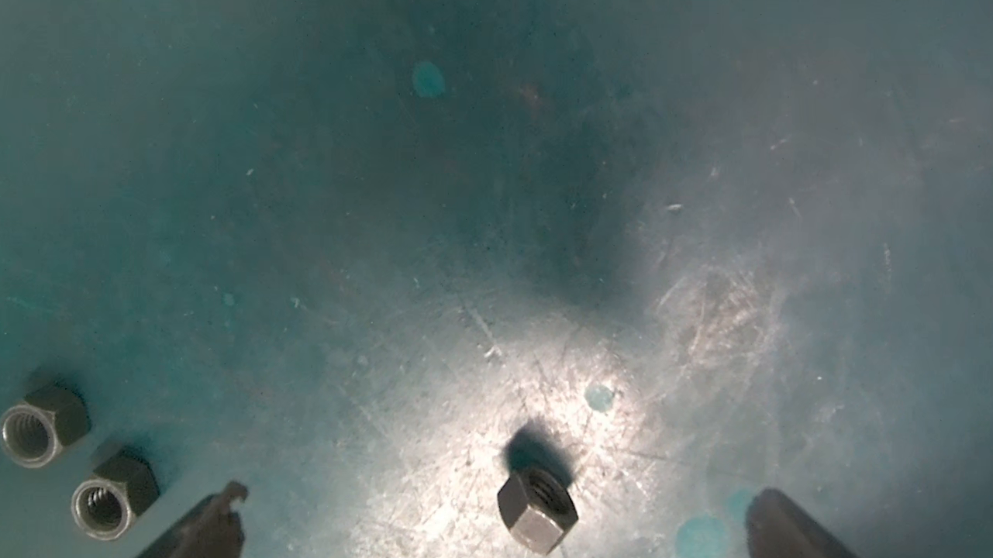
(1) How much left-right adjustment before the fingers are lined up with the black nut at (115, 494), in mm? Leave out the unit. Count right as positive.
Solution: -126
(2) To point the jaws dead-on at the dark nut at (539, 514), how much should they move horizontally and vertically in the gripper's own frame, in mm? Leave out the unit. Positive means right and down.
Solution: 14, 45
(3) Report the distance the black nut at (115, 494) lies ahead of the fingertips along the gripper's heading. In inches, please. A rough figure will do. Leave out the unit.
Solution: 2
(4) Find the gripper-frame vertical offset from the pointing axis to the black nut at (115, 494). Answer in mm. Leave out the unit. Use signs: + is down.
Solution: 68
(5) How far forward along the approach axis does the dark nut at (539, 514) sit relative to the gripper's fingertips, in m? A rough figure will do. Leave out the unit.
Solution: 0.03
